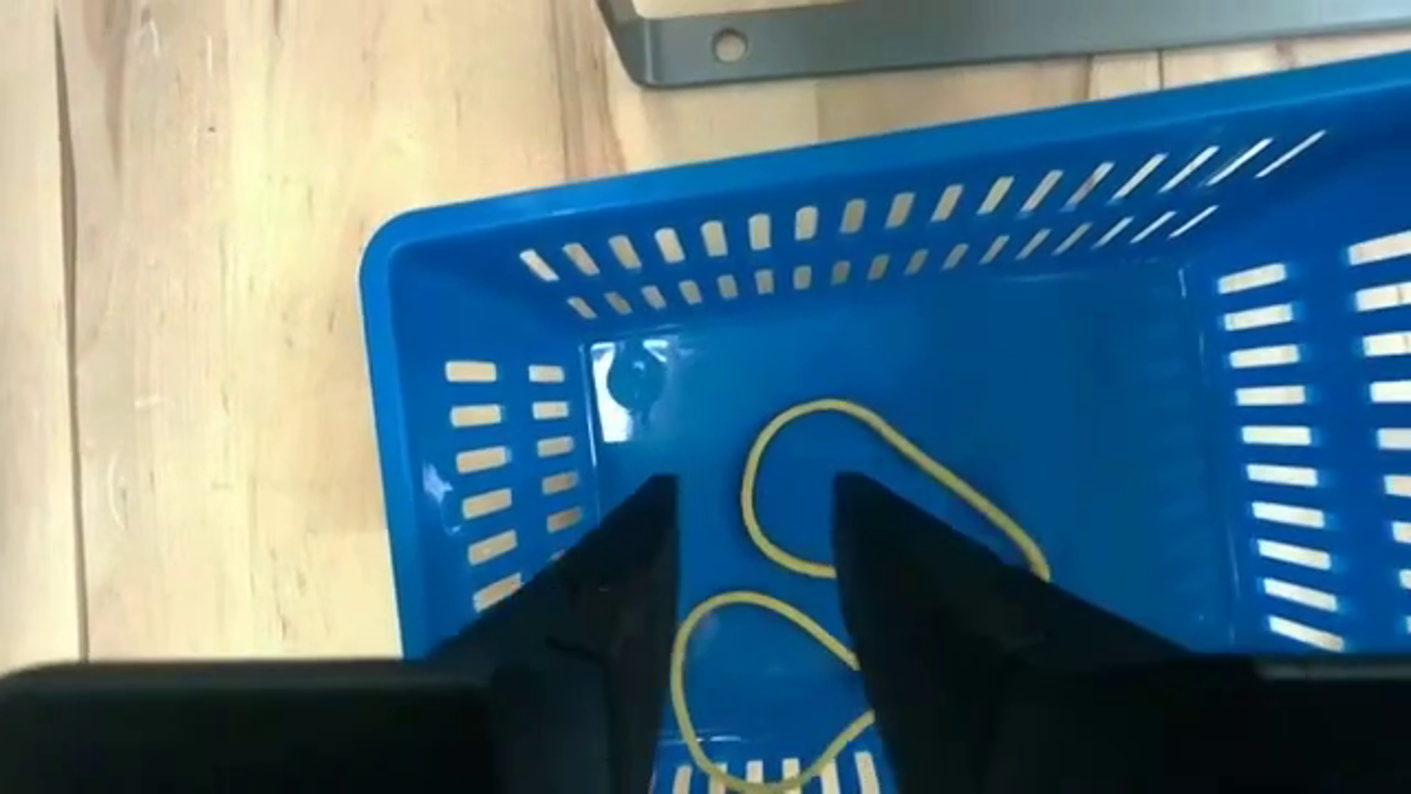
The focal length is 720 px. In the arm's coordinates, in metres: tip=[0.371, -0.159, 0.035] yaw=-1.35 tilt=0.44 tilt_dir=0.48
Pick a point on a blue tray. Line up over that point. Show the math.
Blue tray: at (885, 331)
Where the gripper would land: (776, 495)
Gap right in the image ≈ 0.023 m
Gap up in the image ≈ 0.033 m
Image right, in the arm's axes = (cos(yaw), sin(yaw)) = (cos(-1.35), sin(-1.35)) = (0.219, -0.976)
Image up, in the arm's axes = (-sin(yaw), cos(yaw)) = (0.976, 0.219)
Move = gap right × image right + gap up × image up = 0.023 × (0.219, -0.976) + 0.033 × (0.976, 0.219) = (0.037, -0.015) m
New position = tip + move = (0.371, -0.159) + (0.037, -0.015) = (0.408, -0.174) m
Distance to move = √(0.037² + (-0.015)²) = 0.040 m
Already lined up (within 0.02 m)? 0.040 ≥ 0.02, so no
